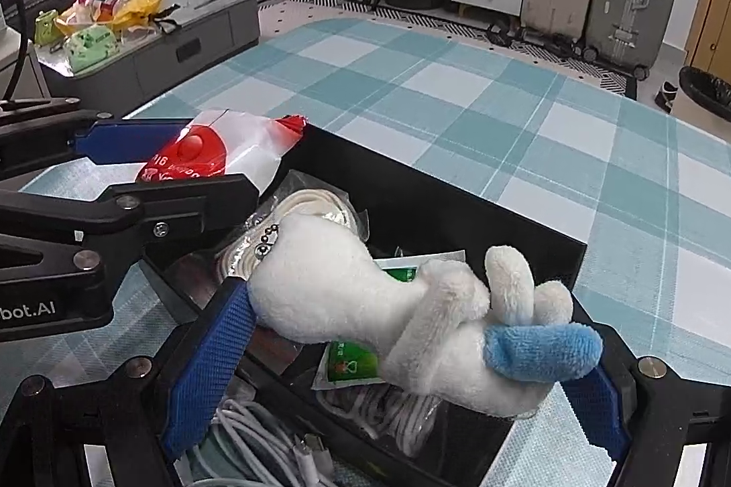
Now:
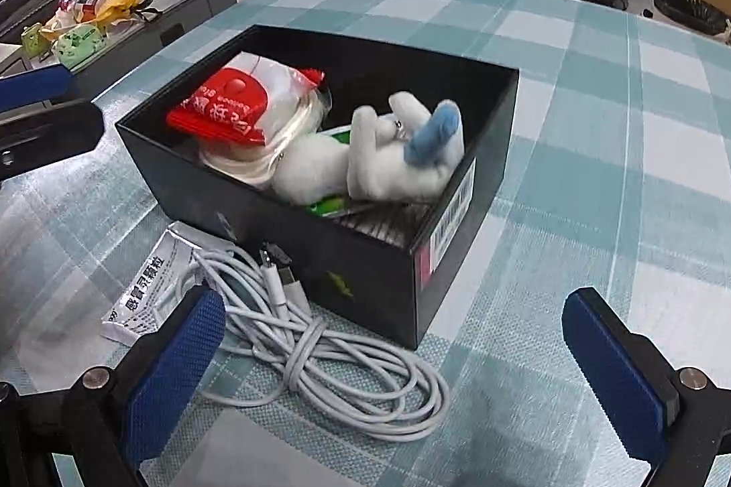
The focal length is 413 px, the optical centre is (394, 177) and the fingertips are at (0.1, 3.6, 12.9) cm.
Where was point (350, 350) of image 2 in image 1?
out of view
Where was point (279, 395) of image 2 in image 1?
out of view
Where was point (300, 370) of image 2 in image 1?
out of view
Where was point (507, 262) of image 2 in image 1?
[532, 429]
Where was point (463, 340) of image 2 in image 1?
out of view
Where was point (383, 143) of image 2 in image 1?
[459, 327]
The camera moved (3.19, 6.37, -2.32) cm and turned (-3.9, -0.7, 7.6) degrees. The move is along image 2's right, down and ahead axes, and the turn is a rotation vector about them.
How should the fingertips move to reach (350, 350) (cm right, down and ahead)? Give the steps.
Same point in image 1: out of view, so can't triangulate
Estimated depth ≈ 16.9 cm
Right of the camera ≈ -1.9 cm
Down from the camera ≈ 7.6 cm
From the fingertips = (right, down, depth) − fingertips = (-1.9, 7.6, 16.9) − (0.1, 3.6, 12.9) = (-2.0, 4.0, 4.0) cm
Between the fingers? no
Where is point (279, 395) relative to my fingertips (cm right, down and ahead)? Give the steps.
Same point in image 1: out of view, so can't triangulate
Estimated depth ≈ 16.5 cm
Right of the camera ≈ -5.3 cm
Down from the camera ≈ 10.0 cm
From the fingertips = (right, down, depth) − fingertips = (-5.3, 10.0, 16.5) − (0.1, 3.6, 12.9) = (-5.4, 6.4, 3.6) cm
Between the fingers? no
